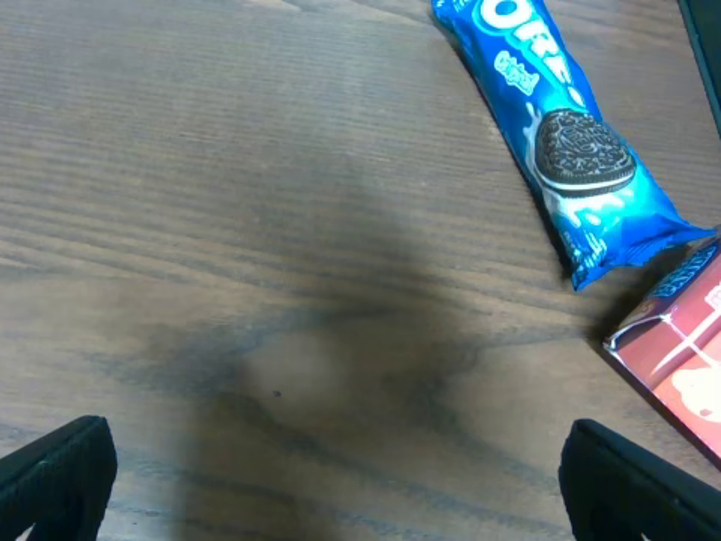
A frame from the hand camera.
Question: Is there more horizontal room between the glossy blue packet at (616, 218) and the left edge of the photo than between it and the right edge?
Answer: Yes

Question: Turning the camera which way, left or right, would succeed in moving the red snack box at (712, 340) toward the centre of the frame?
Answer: Right

